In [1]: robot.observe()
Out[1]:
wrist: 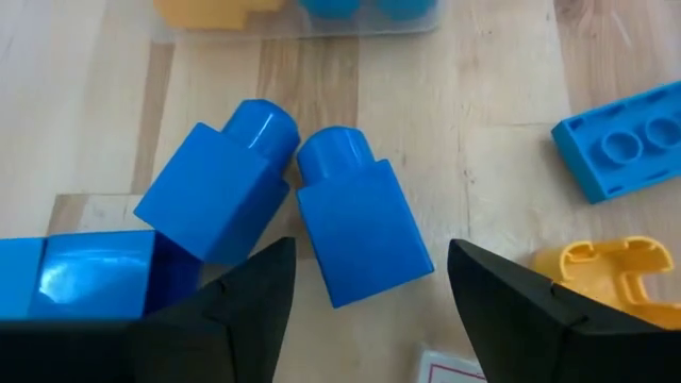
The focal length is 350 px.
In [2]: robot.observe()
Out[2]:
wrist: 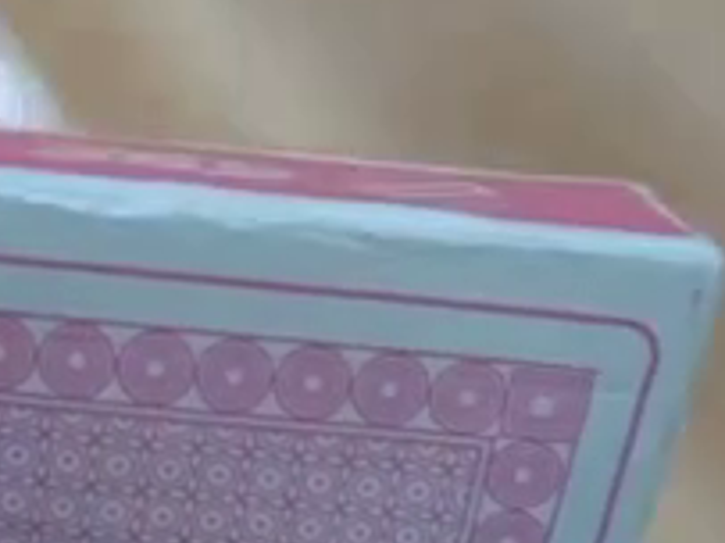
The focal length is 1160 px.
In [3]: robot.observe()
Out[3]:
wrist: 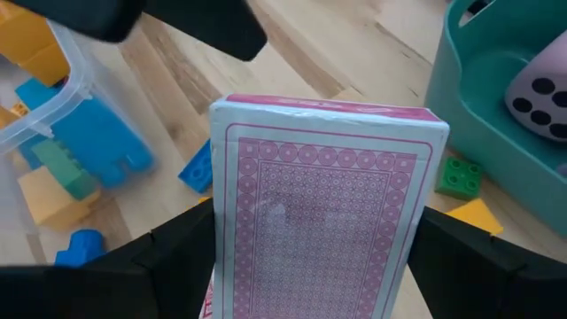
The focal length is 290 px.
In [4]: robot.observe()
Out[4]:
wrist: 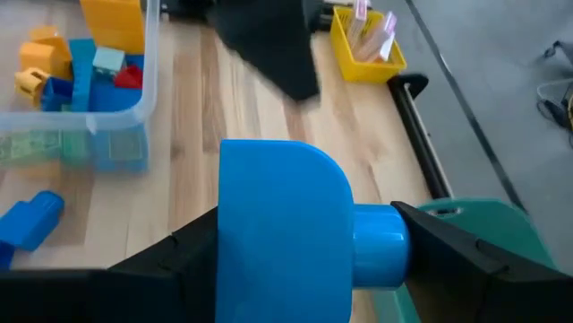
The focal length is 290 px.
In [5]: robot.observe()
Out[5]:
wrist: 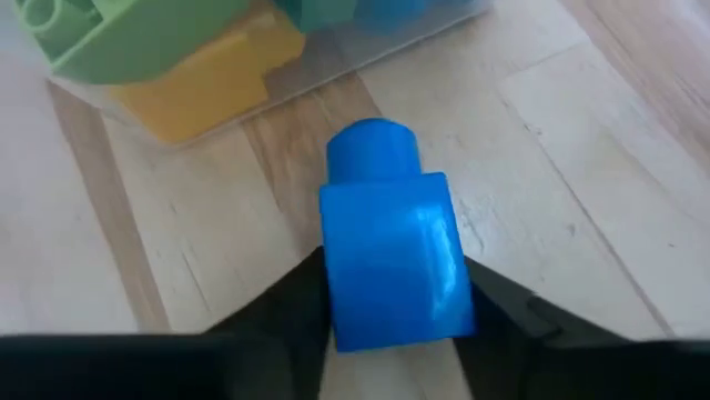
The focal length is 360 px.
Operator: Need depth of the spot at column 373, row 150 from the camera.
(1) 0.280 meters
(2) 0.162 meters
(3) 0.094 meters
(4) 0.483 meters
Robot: 3
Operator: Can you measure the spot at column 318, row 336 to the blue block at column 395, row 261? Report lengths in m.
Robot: 0.024 meters
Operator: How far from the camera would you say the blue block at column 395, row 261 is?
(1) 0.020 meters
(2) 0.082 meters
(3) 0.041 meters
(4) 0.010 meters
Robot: 2
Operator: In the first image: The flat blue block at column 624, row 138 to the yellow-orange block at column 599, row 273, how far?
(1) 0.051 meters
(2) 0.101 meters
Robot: 1
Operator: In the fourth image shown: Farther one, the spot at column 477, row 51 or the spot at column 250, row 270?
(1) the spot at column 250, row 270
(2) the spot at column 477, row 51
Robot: 2
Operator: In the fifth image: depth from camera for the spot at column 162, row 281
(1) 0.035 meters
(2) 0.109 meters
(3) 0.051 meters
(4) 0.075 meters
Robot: 2
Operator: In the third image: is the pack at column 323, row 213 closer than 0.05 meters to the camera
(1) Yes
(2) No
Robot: 2
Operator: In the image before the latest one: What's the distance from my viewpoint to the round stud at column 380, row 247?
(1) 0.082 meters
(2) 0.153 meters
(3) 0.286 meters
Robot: 1
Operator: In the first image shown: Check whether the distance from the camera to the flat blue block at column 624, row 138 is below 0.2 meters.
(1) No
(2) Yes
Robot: 2
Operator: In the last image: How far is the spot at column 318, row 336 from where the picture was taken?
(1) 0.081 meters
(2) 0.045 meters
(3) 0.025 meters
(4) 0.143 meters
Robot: 1
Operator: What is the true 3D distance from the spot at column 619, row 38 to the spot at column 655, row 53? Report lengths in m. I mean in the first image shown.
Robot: 0.015 meters
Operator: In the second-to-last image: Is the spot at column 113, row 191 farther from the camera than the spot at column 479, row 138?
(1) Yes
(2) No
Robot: 2
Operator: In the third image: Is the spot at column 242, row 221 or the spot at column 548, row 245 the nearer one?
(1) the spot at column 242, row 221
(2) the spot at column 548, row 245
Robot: 1
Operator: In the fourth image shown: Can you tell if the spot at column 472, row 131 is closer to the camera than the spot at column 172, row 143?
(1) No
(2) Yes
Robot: 1
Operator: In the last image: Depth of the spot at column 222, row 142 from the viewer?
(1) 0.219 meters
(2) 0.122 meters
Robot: 2
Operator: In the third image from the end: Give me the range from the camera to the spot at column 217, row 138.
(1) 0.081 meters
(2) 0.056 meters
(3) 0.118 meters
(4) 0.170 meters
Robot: 1
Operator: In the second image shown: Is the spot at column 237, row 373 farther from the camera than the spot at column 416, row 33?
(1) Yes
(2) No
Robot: 2
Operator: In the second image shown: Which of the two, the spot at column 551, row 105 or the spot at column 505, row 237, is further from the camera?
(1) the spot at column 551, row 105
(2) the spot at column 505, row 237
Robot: 1
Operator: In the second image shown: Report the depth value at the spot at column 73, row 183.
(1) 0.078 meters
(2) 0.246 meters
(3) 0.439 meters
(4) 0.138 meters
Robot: 1
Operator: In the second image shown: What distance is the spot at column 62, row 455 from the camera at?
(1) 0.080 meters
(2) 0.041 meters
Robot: 1
